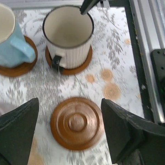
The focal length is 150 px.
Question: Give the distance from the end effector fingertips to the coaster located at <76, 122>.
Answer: 167 mm

